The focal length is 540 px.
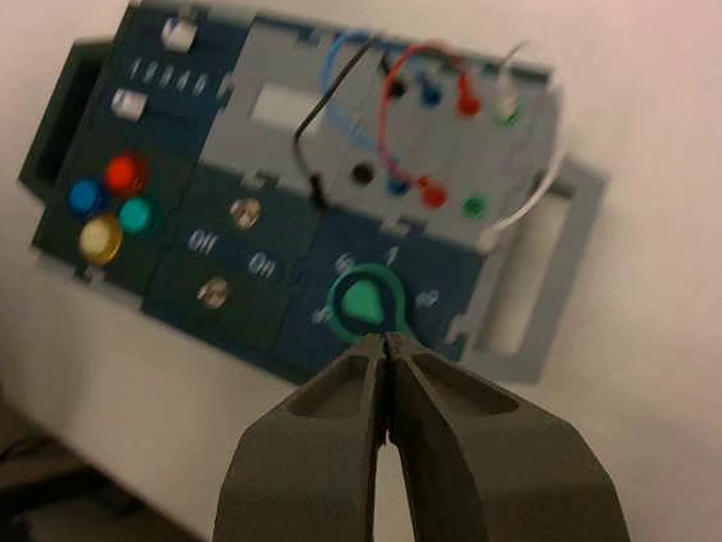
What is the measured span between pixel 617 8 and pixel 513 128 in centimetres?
16.4

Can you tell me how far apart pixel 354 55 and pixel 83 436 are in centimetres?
37.9

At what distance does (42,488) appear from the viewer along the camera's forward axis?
635mm

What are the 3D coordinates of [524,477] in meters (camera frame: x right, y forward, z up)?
(0.022, 0.072, -0.027)

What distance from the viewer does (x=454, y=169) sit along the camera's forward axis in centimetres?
30.5

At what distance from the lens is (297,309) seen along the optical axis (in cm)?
31.9

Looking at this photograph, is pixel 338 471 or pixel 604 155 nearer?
pixel 338 471

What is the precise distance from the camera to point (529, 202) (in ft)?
0.97

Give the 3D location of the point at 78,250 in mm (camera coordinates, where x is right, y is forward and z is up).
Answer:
(-197, 370, 14)

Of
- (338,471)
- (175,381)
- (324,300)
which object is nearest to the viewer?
(338,471)

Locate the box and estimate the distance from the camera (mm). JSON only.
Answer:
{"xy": [202, 183], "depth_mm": 350}

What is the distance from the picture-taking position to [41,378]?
0.47 meters

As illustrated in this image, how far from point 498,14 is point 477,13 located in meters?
0.01

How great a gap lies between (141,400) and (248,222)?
20.5cm

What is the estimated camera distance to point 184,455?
42.4 centimetres

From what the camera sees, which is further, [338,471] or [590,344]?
[590,344]

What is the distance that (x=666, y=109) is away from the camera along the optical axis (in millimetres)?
361

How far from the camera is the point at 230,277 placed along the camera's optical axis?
33.4cm
